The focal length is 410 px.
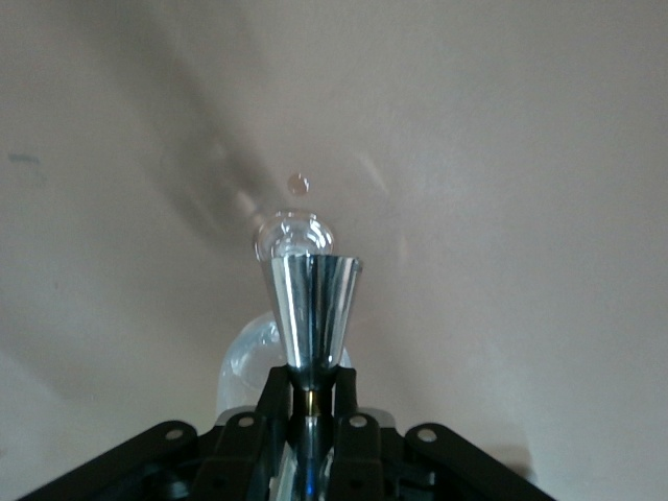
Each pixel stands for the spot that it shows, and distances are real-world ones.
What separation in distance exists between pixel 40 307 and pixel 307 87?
1.042 feet

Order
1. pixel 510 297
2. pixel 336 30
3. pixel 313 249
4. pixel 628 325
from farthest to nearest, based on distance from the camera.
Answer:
1. pixel 628 325
2. pixel 510 297
3. pixel 313 249
4. pixel 336 30

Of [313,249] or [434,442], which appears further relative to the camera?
[313,249]

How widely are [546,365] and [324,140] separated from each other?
36.8 cm

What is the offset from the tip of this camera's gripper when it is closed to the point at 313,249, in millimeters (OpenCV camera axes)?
(-10, -67, 180)

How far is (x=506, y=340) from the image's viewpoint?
1.426 ft

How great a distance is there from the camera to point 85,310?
378 millimetres

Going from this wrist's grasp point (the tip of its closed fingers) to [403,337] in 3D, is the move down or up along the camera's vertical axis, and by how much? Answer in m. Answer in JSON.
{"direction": "down", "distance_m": 0.024}

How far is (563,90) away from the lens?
0.285m

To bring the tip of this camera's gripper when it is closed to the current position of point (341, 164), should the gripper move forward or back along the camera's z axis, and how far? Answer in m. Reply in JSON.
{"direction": "forward", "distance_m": 0.145}

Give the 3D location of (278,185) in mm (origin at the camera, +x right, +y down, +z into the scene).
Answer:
(-46, -54, 316)

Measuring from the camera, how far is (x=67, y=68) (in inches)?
10.24

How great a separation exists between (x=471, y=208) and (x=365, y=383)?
239 mm

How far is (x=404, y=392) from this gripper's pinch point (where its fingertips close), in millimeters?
341

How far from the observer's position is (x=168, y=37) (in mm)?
253

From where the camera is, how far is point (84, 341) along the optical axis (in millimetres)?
401

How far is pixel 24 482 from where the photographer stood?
540 mm

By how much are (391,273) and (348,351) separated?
0.108 metres

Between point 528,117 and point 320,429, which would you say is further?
point 528,117

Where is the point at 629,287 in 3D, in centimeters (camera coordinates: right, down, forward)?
(29.2, 3.2, 40.0)

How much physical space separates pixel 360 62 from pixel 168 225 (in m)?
0.196

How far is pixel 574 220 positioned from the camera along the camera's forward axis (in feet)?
1.149

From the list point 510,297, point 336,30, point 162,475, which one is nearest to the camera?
point 162,475

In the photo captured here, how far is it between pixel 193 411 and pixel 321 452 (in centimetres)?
39.4

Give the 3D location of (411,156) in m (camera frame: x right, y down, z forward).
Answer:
(0.057, -0.075, 0.308)

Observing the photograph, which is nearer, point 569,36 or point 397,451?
point 397,451

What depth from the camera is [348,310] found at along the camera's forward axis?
0.481 ft
